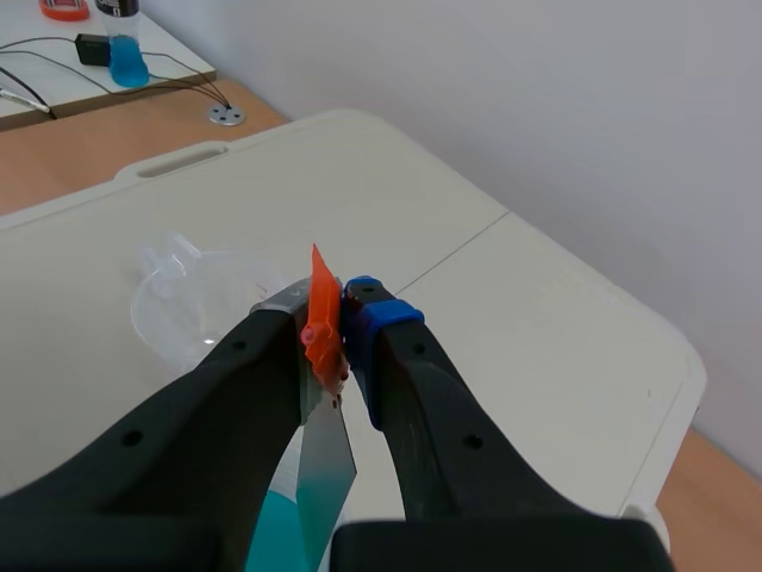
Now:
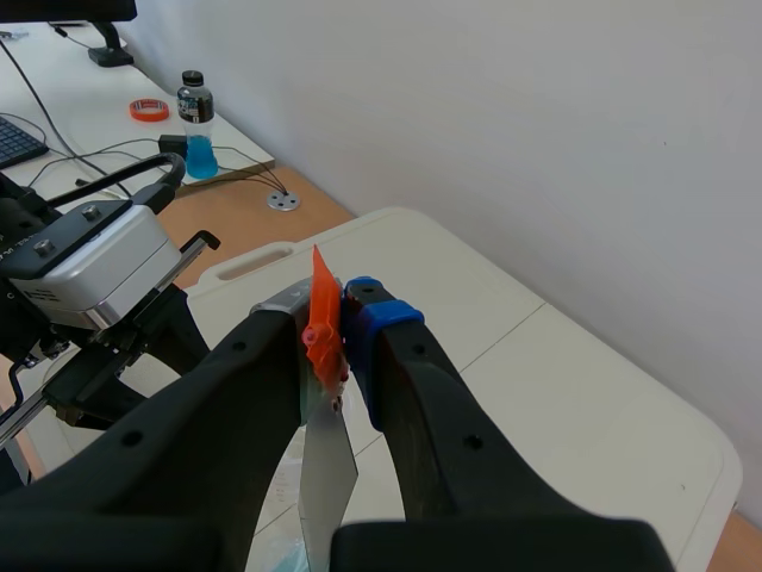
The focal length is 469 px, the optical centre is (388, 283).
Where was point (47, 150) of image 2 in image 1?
out of view
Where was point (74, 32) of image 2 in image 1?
out of view
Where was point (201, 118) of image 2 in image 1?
[123, 11]
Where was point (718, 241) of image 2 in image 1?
[693, 143]
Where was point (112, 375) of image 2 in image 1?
out of view
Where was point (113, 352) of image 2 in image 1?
out of view
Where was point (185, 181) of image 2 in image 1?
[110, 89]
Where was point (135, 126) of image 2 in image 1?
[47, 25]
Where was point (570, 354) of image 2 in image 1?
[535, 264]
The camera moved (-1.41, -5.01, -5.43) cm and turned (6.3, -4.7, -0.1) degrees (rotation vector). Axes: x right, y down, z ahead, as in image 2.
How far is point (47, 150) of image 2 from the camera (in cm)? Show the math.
Match in image 1: out of view, so can't triangulate
Estimated depth ≈ 99.6 cm
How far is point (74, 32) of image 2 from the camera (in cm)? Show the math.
Match in image 1: out of view, so can't triangulate
Estimated depth ≈ 143.7 cm
